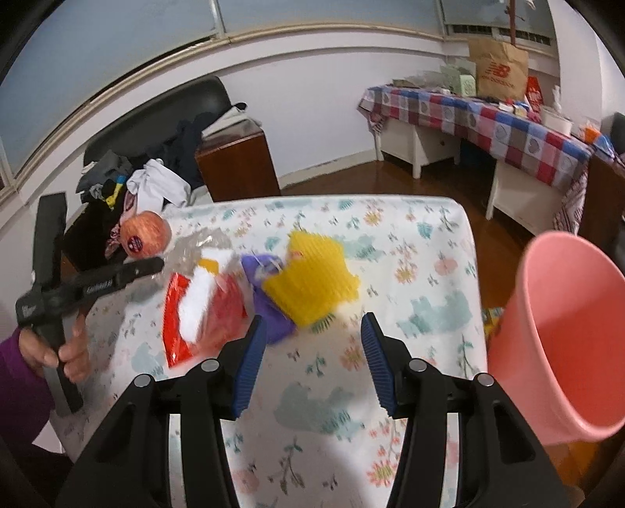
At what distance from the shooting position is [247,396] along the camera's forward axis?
72mm

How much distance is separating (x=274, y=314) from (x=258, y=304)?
0.077ft

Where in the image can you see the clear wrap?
[195,246]

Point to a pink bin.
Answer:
(563, 340)

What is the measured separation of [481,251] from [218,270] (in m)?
0.980

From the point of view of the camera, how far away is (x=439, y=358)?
0.153 meters

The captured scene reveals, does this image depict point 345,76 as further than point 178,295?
Yes

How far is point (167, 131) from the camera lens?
0.787 m

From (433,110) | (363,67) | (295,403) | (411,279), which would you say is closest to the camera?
(295,403)

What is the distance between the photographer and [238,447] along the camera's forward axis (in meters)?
0.129

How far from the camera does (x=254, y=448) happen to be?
5.06 inches

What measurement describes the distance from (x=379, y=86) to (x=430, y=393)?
1.681 m

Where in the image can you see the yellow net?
(311, 279)

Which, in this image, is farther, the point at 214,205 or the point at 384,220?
the point at 214,205

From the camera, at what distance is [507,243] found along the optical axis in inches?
31.45

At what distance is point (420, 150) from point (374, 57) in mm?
690

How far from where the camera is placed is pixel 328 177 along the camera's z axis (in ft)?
4.801

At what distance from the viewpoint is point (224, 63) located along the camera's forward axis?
82.1cm

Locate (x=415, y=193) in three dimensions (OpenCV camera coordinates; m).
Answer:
(0.540, -0.346, 1.184)

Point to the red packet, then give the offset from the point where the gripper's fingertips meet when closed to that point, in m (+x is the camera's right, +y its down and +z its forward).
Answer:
(195, 313), offset (-0.102, 0.010, 0.055)

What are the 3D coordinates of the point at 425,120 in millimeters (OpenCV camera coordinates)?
(551, -685, 965)
